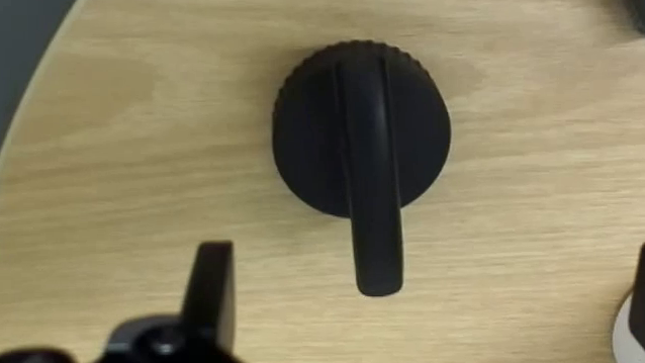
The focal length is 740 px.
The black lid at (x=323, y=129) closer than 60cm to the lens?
yes

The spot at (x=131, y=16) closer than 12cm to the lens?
no

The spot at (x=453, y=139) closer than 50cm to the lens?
yes

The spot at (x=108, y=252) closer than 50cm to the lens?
yes

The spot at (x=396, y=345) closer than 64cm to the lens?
yes

